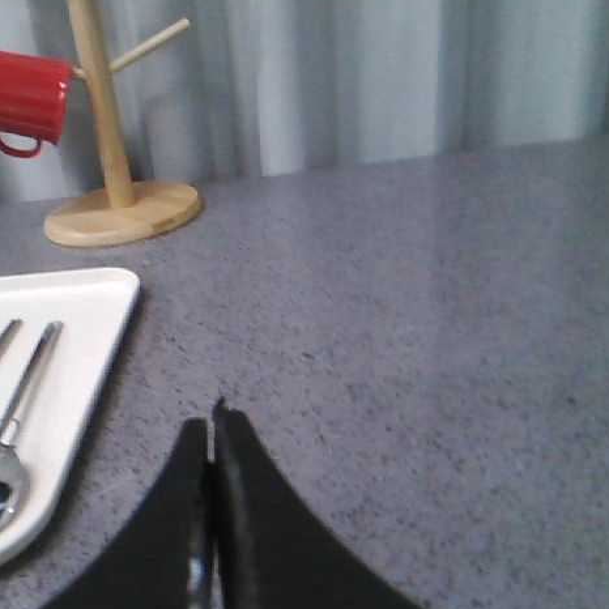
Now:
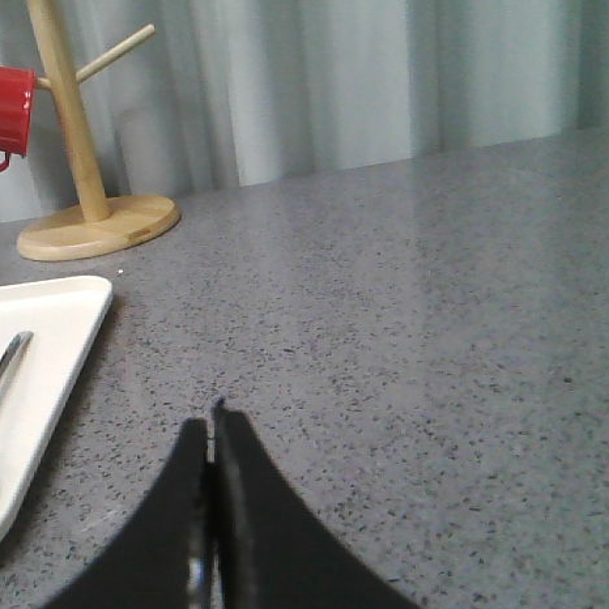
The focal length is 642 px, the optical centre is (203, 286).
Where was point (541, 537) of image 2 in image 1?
[536, 551]
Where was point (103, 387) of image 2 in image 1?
[131, 382]
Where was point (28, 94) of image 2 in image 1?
[63, 85]
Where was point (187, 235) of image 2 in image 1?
[210, 228]
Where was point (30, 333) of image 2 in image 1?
[61, 324]
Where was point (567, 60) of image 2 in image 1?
[595, 65]
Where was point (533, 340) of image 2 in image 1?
[542, 358]
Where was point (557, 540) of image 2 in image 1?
[550, 554]
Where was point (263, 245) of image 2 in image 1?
[284, 242]
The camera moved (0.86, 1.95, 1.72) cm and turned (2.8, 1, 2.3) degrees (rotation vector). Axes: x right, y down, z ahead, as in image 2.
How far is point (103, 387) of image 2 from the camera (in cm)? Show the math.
Same point in image 1: (131, 382)
Lens distortion: small
Without the rotation = (131, 382) rotated by (-2.8, -1, -2.3) degrees = (124, 418)
Disparity in y = 418 - 387 = 31 px
Pixels from centre = 418 - 286 = 132 px
Depth = (focal length * move down - pixels from centre * move ahead) / disparity = (642 * 1.95 - 132 * 1.72) / 31 = (1251.9 - 227.04) / 31 = 1024.86 / 31 = 33.1 cm
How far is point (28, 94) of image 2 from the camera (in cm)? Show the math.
Same point in image 1: (63, 85)
Lens distortion: small
Without the rotation = (63, 85) rotated by (-2.8, -1, -2.3) degrees = (46, 124)
Disparity in y = 124 - 94 = 30 px
Pixels from centre = 124 - 286 = -162 px
Depth = (focal length * move down - pixels from centre * move ahead) / disparity = (642 * 1.95 - (-162) * 1.72) / 30 = (1251.9 - (-278.64)) / 30 = 1530.54 / 30 = 51.0 cm
